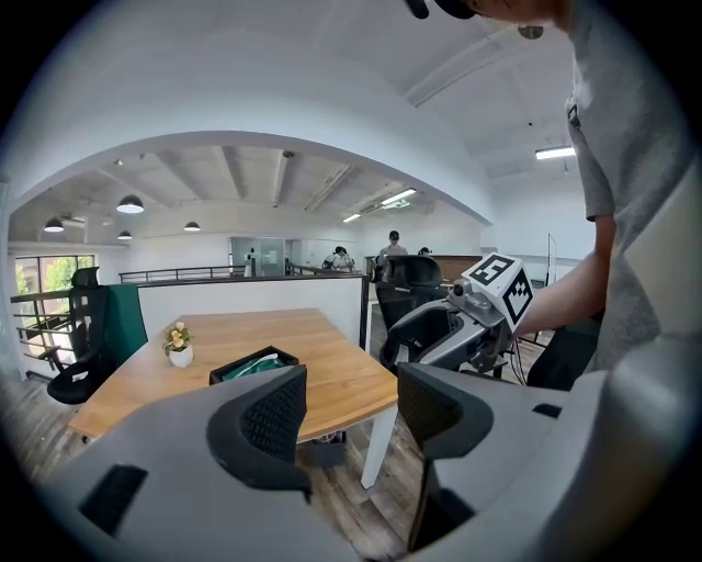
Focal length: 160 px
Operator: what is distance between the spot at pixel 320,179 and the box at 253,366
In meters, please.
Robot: 5.07
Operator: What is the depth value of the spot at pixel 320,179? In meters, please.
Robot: 4.28
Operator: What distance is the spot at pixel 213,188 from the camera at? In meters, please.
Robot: 3.91
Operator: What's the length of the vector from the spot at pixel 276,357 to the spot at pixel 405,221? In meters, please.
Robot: 5.60
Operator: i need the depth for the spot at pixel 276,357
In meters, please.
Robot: 0.44
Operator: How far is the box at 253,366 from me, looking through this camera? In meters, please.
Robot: 0.38
